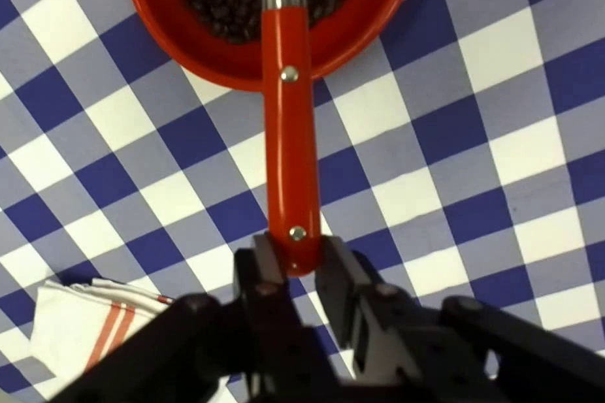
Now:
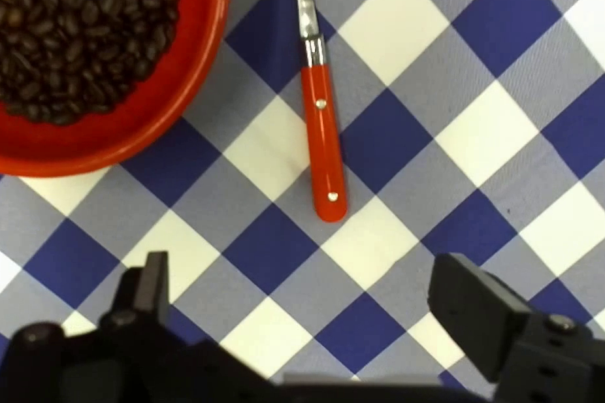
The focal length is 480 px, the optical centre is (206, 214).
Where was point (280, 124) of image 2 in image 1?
[385, 91]
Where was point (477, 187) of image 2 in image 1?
[501, 185]
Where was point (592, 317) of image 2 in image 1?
[535, 298]
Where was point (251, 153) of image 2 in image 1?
[353, 106]
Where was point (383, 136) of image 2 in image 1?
[453, 127]
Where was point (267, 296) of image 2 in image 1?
hidden
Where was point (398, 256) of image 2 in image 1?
[423, 213]
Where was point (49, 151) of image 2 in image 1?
[223, 64]
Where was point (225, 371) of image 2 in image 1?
on the gripper
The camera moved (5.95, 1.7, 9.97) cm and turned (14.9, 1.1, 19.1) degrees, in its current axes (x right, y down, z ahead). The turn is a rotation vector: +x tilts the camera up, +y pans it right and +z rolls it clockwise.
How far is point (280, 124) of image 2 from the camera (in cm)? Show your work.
Same point in image 1: (385, 91)
Lens distortion: small
Corrected for the turn = (385, 91) rotated by (-14.9, -1.1, -19.1) degrees = (340, 169)
Parallax in x = 340 - 280 = 60 px
Pixels from centre = 340 - 206 = 134 px
Depth = (focal length · move right - pixels from centre · move ahead) / parallax = (480 · 5.95 - 134 · 9.97) / 60 = (2856 - 1335.98) / 60 = 1520.02 / 60 = 25.3 cm
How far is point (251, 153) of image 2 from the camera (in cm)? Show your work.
Same point in image 1: (353, 106)
Lens distortion: small
Corrected for the turn = (353, 106) rotated by (-14.9, -1.1, -19.1) degrees = (317, 192)
Parallax in x = 317 - 251 = 66 px
Pixels from centre = 317 - 206 = 111 px
Depth = (focal length · move right - pixels from centre · move ahead) / parallax = (480 · 5.95 - 111 · 9.97) / 66 = (2856 - 1106.67) / 66 = 1749.33 / 66 = 26.5 cm
